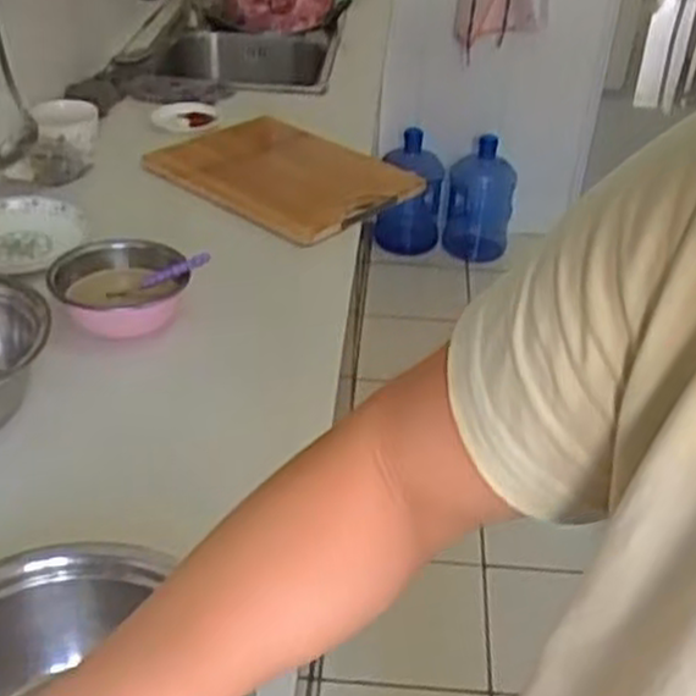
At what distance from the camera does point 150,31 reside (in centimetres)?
218.6

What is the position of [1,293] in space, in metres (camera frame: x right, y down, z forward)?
(-0.386, -0.060, 1.052)

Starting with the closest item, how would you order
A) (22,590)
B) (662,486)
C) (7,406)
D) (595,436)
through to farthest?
(662,486) < (595,436) < (22,590) < (7,406)

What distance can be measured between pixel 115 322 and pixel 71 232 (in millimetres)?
302

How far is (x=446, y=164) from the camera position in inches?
112.37

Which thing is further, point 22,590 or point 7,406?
point 7,406

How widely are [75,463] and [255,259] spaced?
0.373 metres

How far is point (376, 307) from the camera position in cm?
277.2

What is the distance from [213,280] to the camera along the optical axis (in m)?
1.176

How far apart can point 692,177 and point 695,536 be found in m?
0.105

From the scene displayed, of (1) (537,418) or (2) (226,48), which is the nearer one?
(1) (537,418)

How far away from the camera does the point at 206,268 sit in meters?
1.152

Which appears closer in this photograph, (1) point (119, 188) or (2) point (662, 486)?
(2) point (662, 486)

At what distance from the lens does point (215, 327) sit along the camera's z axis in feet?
3.865

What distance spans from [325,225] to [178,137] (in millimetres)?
423

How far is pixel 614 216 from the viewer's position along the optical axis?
0.298 meters

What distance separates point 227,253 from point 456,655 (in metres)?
0.821

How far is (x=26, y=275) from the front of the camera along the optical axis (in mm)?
1227

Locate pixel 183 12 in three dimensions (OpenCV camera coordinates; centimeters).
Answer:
(-40.9, -83.5, 237.2)

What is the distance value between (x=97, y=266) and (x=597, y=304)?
974 millimetres

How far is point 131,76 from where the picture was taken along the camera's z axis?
69.83 inches

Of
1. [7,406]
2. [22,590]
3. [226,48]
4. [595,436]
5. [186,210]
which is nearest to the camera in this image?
[595,436]

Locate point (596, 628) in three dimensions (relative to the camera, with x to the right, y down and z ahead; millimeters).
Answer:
(81, 92, 301)
